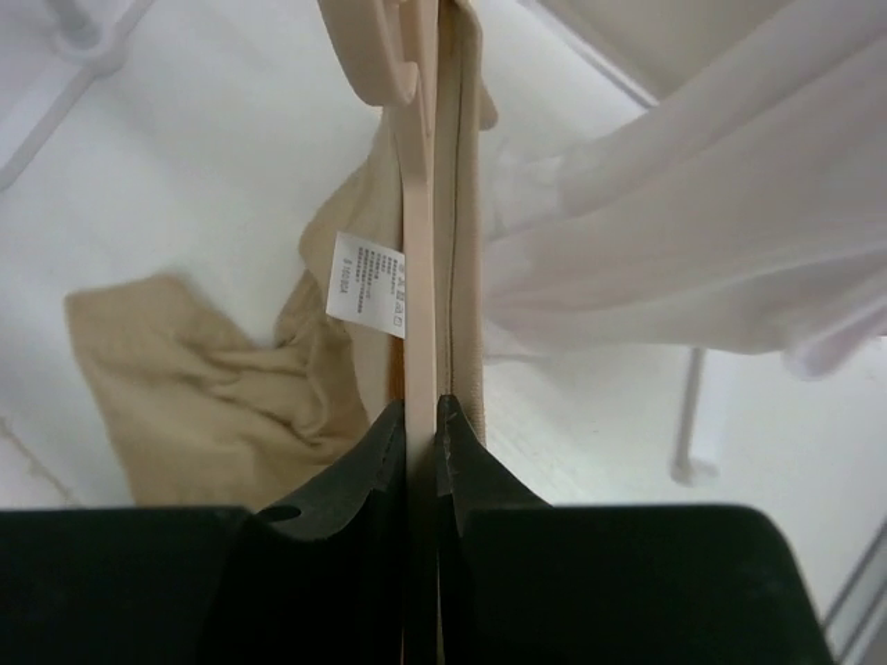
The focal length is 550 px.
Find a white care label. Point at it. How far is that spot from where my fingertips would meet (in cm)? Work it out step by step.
Where the fingertips would meet: pixel (427, 407), depth ≈ 14.9 cm
White care label: pixel (367, 277), depth ≈ 15.4 cm
Forward = object depth - fingertip depth = 15.4 - 14.9 = 0.5 cm
Right of the fingertips ≈ -1.7 cm
Down from the fingertips ≈ -3.6 cm
Straight-line distance = sqrt(forward^2 + right^2 + down^2) = sqrt(0.5^2 + (-1.7)^2 + (-3.6)^2) = 4.0 cm
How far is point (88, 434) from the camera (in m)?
0.488
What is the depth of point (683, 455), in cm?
54.5
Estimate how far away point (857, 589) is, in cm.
55.8
